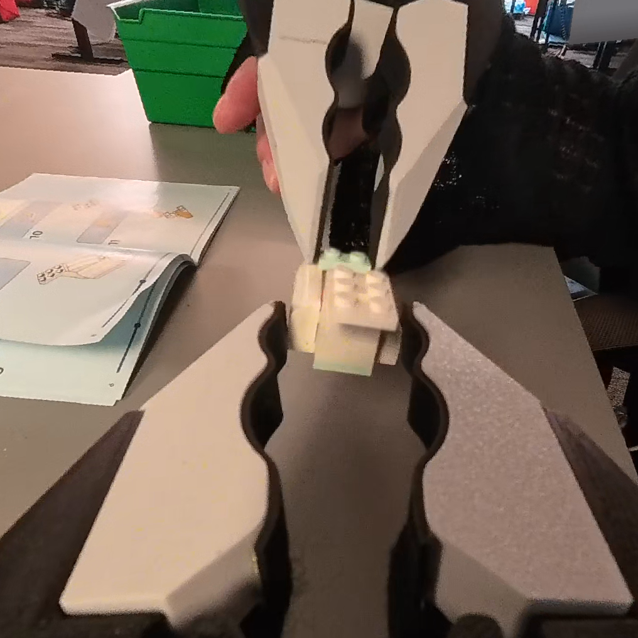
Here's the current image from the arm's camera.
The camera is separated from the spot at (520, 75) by 30.7 cm.
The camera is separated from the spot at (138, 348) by 25.8 cm.
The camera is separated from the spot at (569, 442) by 8.3 cm.
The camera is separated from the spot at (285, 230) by 37.7 cm.
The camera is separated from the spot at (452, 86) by 17.0 cm.
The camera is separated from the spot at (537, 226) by 34.2 cm.
